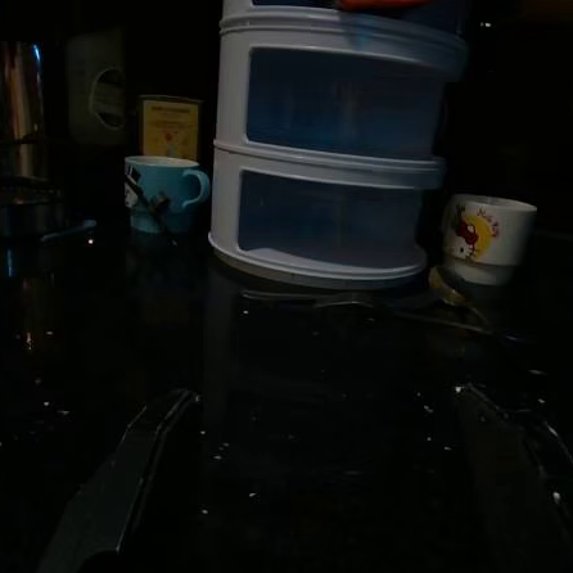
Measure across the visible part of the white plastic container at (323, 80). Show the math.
Actual span ~ 22.5 cm
Edge pixels: (220, 72), (443, 91)
Span in pixels = sqrt((443 - 220)**2 + (91 - 72)**2) = 224 px
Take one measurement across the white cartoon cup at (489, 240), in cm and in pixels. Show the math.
Actual span ~ 8.4 cm
Edge pixels: (444, 231), (525, 248)
Span in pixels = sqrt((525 - 444)**2 + (248 - 231)**2) = 83 px
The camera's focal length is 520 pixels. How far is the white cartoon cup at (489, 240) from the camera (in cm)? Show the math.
Distance from the camera = focal length * actual span / span in pixels = 520 * 8.4 / 83 = 52.6 cm
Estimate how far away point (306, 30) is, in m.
0.41
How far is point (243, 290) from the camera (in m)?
0.46
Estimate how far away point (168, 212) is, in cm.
59.2
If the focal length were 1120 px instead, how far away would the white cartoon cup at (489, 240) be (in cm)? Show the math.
Distance from the camera = focal length * actual span / span in pixels = 1120 * 8.4 / 83 = 113.3 cm
